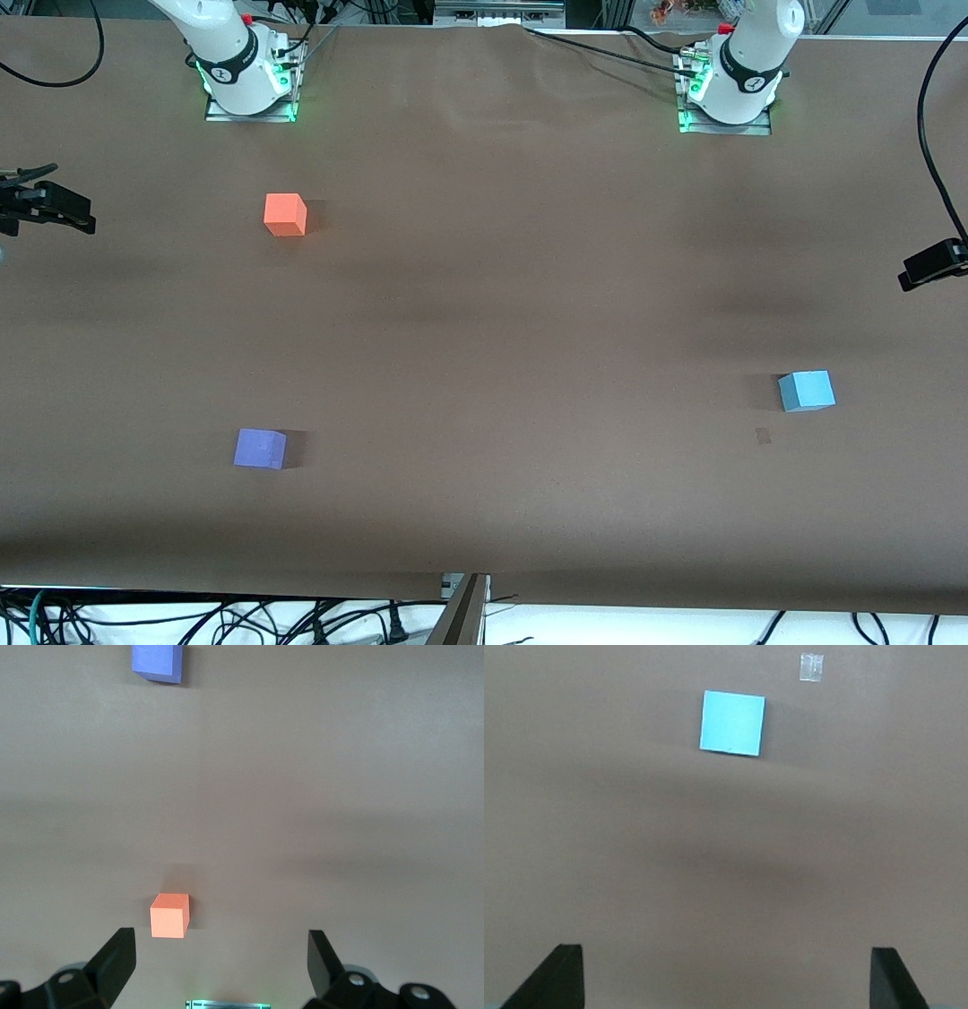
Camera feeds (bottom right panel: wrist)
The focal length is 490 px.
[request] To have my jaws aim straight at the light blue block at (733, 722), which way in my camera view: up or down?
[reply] Up
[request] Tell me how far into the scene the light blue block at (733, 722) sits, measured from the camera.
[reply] 0.535 m
